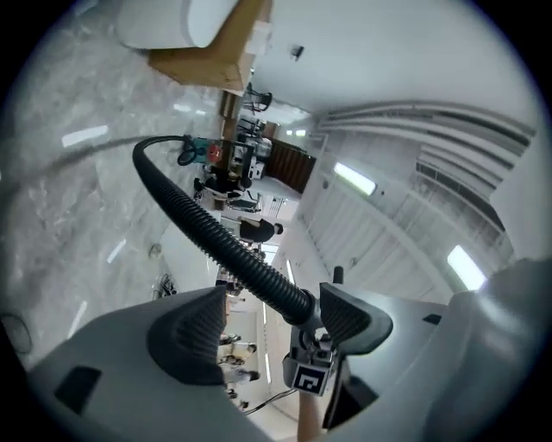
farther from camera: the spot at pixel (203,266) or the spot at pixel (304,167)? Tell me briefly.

Probably the spot at pixel (304,167).

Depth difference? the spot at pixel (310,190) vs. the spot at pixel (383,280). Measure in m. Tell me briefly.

My estimate is 2.29 m.

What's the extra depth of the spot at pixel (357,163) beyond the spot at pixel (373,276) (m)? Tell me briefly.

About 0.55 m.

